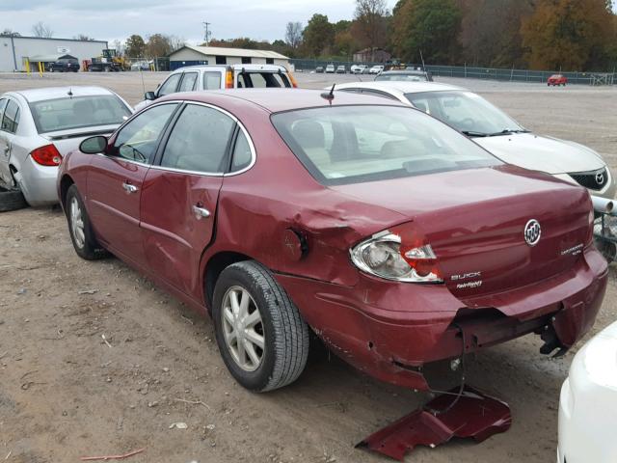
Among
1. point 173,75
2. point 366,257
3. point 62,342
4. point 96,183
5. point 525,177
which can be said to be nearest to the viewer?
point 366,257

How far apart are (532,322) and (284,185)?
1.39 meters

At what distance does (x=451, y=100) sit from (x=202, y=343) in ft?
16.7

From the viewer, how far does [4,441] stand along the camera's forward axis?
9.82 feet

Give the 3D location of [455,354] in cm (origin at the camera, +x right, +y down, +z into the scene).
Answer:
(65, 54, 261)

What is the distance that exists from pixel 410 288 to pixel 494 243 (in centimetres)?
47

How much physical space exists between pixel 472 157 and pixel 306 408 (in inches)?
70.5

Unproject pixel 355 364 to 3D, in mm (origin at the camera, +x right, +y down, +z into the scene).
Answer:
(218, 619, 2775)

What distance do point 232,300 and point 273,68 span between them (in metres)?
9.31

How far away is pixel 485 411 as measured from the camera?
3.08 metres

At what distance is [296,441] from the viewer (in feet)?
9.69

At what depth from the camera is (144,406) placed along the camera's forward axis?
129 inches

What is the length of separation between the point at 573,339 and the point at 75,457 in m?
2.51

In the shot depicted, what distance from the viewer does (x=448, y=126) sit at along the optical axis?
13.4 feet

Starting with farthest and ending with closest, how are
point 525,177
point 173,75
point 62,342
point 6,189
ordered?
point 173,75, point 6,189, point 62,342, point 525,177

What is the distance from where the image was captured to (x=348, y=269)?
2.63m

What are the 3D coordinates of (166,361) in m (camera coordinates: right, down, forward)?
(-0.90, 0.82, 3.77)

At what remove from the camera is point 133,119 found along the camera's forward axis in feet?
15.4

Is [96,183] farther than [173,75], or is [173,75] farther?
[173,75]

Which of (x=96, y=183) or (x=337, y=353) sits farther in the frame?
(x=96, y=183)

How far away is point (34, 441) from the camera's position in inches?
118

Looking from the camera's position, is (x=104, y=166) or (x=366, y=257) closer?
(x=366, y=257)

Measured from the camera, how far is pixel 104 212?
4.82 m
